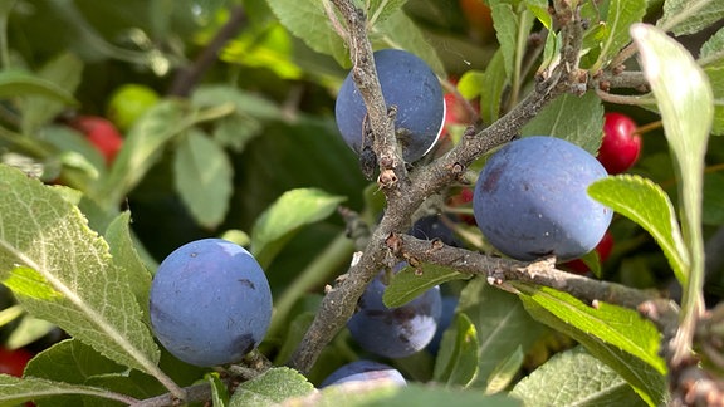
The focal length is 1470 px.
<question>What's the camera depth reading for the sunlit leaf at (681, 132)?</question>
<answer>126mm</answer>
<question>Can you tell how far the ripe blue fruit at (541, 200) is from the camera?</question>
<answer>138mm</answer>
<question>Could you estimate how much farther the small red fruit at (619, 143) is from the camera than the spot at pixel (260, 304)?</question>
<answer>32mm</answer>
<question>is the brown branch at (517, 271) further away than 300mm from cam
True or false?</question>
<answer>False</answer>
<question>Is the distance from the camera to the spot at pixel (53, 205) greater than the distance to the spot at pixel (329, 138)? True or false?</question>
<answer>False</answer>
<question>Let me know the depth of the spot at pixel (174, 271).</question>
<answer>148mm</answer>
